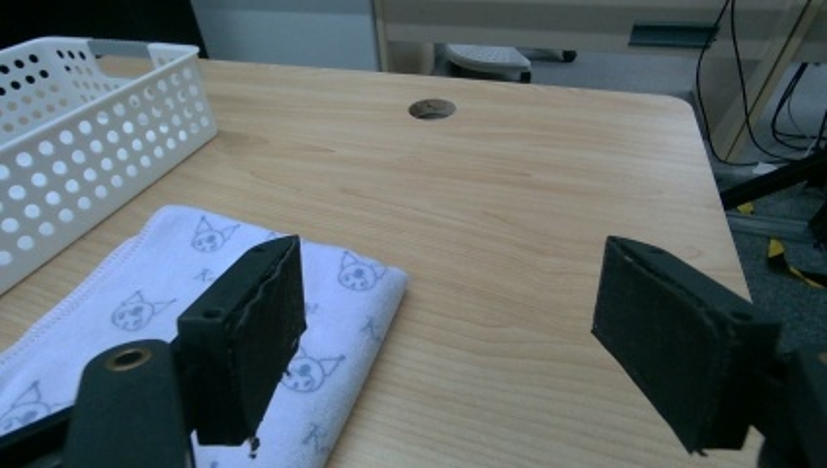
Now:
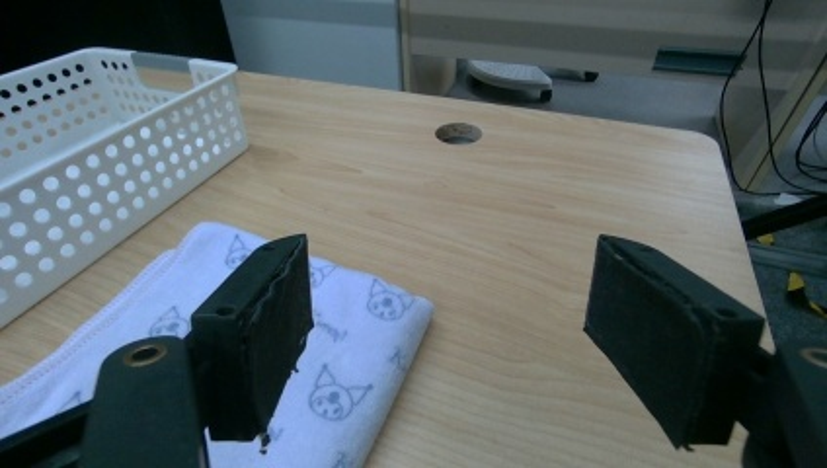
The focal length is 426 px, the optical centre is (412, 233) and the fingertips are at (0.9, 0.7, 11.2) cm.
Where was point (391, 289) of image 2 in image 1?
[362, 260]
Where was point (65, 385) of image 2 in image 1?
[21, 376]
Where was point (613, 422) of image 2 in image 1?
[592, 379]
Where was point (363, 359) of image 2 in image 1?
[335, 331]
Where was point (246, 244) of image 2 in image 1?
[213, 225]
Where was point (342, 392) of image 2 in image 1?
[313, 365]
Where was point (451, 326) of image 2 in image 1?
[427, 296]
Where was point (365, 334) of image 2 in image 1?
[337, 306]
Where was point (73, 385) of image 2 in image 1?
[30, 375]
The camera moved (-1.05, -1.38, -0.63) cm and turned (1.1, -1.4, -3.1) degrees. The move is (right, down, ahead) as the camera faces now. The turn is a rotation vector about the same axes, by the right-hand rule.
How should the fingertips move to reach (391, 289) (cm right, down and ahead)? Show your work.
Same point in image 1: (362, 260)
Lens distortion: small
Without the rotation = (362, 260) rotated by (-1.1, 1.4, 3.1) degrees = (371, 266)
Shift in y = 266 − 289 = -23 px
Pixels from centre = 266 − 233 = 33 px
Depth = (focal length × move down − pixels from centre × move ahead) ÷ shift = (426 × (-1.38) − 33 × (-0.63)) ÷ (-23) = (-587.88 − (-20.79)) ÷ (-23) = -567.09 ÷ (-23) = 24.7 cm
Right of the camera = (x − centre x) × depth ÷ focal length = (391 − 412) × 24.7 ÷ 426 = -1.2 cm
Down from the camera = (y − centre y) × depth ÷ focal length = (289 − 233) × 24.7 ÷ 426 = 3.2 cm
Offset = (right, down, depth) − fingertips = (-1.2, 3.2, 24.7) − (0.9, 0.7, 11.2) = (-2.1, 2.5, 13.5) cm
Would the fingertips close on that exact spot? no
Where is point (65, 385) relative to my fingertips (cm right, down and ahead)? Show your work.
Same point in image 1: (21, 376)
Lens distortion: small
Without the rotation = (21, 376) rotated by (-1.1, 1.4, 3.1) degrees = (30, 361)
Shift in x = 30 − 65 = -35 px
Pixels from centre = 30 − 412 = -382 px
Depth = (focal length × move right − pixels from centre × move ahead) ÷ shift = (426 × (-1.05) − (-382) × (-0.63)) ÷ (-35) = (-447.3 − 240.66) ÷ (-35) = -687.96 ÷ (-35) = 19.7 cm
Right of the camera ≈ -16.3 cm
Down from the camera ≈ 7.1 cm
Offset = (right, down, depth) − fingertips = (-16.3, 7.1, 19.7) − (0.9, 0.7, 11.2) = (-17.2, 6.4, 8.5) cm
Would the fingertips close on that exact spot? no
